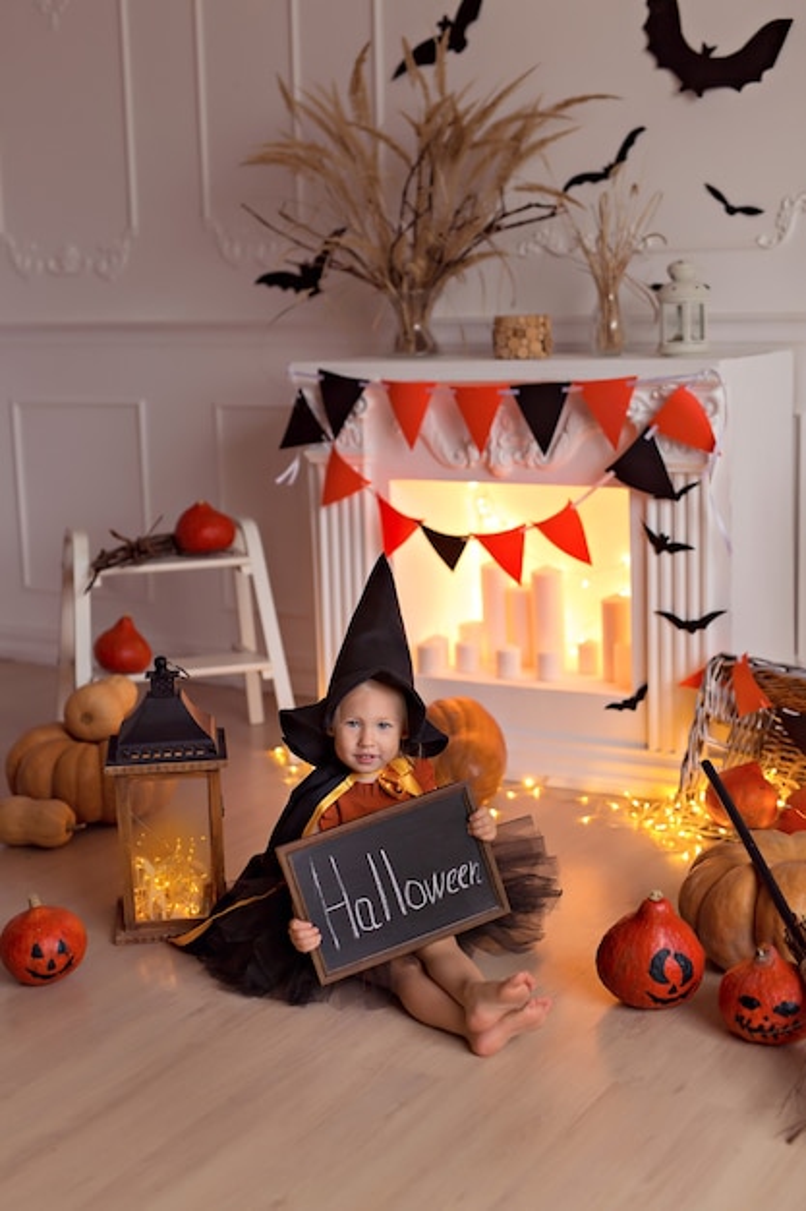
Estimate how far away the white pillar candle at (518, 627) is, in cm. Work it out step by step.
Opposite edges: (520, 586), (523, 667)
Physical span ≈ 19.8 cm
Apparent span = √((523 − 520)² + (667 − 586)²) = 81 px
Focal length ≈ 1620 px
Depth = focal length × physical span ÷ apparent span = 1620 × 19.8 ÷ 81 = 396.0 cm
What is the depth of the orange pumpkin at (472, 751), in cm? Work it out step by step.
Opposite edges: (465, 697), (477, 806)
Physical span ≈ 24.3 cm
Apparent span = √((477 − 465)² + (806 − 697)²) = 110 px
Depth = focal length × physical span ÷ apparent span = 1620 × 24.3 ÷ 110 = 357.9 cm
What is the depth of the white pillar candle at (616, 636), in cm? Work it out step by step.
Opposite edges: (616, 594), (618, 687)
Physical span ≈ 21.7 cm
Apparent span = √((618 − 616)² + (687 − 594)²) = 93 px
Depth = focal length × physical span ÷ apparent span = 1620 × 21.7 ÷ 93 = 378.0 cm
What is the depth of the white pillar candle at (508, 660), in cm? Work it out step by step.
Opposite edges: (508, 645), (508, 680)
Physical span ≈ 8.4 cm
Apparent span = 680 − 645 = 35 px
Depth = focal length × physical span ÷ apparent span = 1620 × 8.4 ÷ 35 = 388.8 cm
